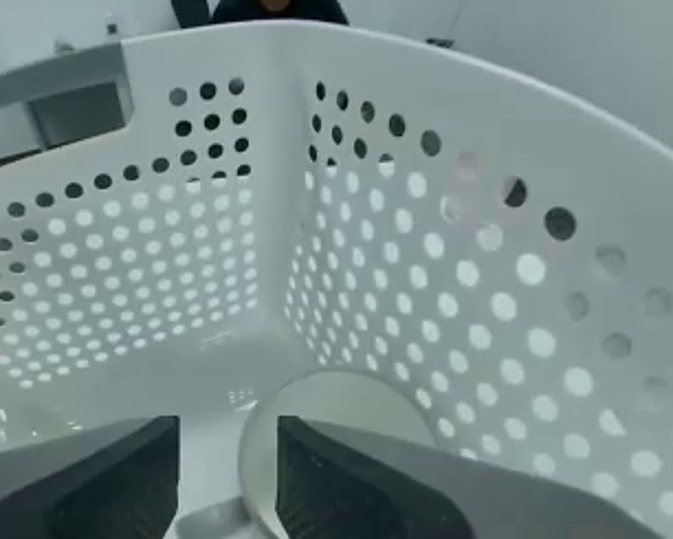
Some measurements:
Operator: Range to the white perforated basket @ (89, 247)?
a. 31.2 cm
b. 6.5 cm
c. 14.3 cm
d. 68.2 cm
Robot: c
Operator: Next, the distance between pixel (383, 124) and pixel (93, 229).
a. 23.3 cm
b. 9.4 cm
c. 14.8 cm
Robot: c
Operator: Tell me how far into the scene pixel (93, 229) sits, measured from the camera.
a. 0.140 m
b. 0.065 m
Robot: a
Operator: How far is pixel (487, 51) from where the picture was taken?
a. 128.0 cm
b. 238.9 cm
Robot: b
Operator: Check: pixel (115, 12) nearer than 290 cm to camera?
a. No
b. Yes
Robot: b
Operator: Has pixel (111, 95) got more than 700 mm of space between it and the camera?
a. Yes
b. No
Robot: a
